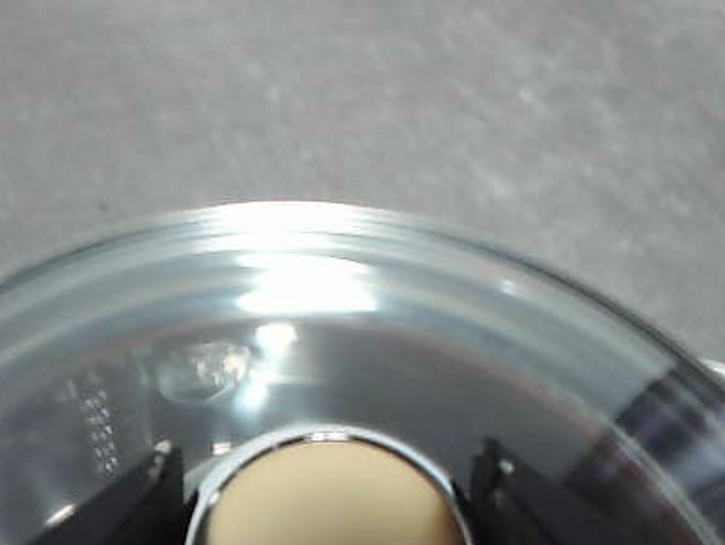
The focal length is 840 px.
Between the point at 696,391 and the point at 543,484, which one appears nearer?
the point at 543,484

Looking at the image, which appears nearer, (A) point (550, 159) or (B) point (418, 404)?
(B) point (418, 404)

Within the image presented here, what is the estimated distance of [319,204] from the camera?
1.411 feet

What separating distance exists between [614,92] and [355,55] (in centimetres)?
15.8

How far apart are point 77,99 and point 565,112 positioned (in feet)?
0.911

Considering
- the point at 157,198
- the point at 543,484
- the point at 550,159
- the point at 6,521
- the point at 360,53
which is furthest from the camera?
the point at 360,53

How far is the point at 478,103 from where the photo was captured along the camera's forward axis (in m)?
0.500

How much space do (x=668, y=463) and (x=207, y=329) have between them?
0.359 feet

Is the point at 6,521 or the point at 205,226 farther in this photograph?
the point at 205,226

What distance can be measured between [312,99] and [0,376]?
12.63 inches

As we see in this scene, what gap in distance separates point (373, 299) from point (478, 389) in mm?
33

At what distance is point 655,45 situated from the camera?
560 mm

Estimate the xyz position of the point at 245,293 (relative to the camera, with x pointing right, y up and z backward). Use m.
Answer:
(-0.029, -0.005, -0.208)

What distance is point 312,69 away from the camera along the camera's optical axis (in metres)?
0.502

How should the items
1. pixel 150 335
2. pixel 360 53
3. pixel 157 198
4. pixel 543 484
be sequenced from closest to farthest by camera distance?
pixel 543 484, pixel 150 335, pixel 157 198, pixel 360 53

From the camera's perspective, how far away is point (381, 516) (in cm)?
10.9

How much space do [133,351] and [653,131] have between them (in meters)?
0.390

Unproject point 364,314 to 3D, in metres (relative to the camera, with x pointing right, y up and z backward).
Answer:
(0.000, -0.010, -0.207)

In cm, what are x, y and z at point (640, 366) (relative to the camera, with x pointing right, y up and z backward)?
(6.5, -2.2, -20.1)

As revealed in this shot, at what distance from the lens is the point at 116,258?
0.212m

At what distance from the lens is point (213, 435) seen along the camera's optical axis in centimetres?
19.1

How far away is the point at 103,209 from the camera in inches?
16.07

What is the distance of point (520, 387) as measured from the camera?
19.9 centimetres
